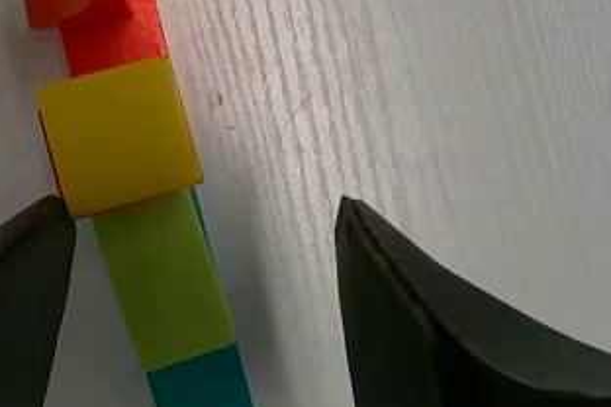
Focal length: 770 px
Trimming the image from the top edge downward, which of the yellow cube @ (120, 135) or the green bar @ (161, 282) stays visible longer? Format: JSON
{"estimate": "the green bar"}
If the green bar @ (161, 282) were pushed to the left in the image, would it end up nearer the photo's centre? Format: JSON
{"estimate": "no"}
If the gripper is at the image centre, which way, right or left, must it move in the image to get away from the green bar @ (161, 282)? Format: JSON
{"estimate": "right"}
